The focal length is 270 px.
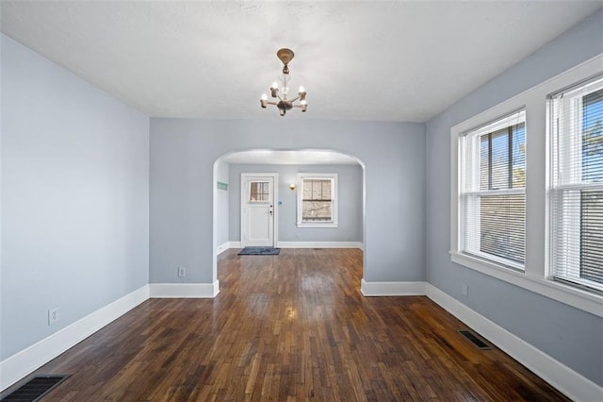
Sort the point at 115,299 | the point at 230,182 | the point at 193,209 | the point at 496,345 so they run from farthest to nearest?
the point at 230,182, the point at 193,209, the point at 115,299, the point at 496,345

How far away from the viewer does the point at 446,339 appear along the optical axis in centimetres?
266

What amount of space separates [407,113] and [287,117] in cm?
164

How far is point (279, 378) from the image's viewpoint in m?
2.06

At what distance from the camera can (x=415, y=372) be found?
2143 mm

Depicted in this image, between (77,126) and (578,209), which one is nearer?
(578,209)

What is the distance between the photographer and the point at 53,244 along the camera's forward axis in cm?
234

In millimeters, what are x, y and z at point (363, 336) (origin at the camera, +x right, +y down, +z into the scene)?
(624, 1368, 2721)

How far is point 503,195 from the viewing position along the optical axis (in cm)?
261

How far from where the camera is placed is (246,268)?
5520 mm

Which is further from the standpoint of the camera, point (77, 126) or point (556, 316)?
point (77, 126)

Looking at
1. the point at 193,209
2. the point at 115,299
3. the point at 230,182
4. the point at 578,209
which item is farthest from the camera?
the point at 230,182

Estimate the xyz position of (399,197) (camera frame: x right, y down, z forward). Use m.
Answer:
(1.46, -0.05, 3.98)

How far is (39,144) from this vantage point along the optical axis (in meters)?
2.20

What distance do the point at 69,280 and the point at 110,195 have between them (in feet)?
3.22

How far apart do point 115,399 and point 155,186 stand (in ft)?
8.71

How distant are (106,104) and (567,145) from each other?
4300 millimetres

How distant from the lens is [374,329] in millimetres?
2861

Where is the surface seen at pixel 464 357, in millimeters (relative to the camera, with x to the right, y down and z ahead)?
(1426, 1360, 2346)

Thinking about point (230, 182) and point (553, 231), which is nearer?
point (553, 231)

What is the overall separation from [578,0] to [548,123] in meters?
0.78

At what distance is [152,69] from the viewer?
247 centimetres

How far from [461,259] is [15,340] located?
4.16 m
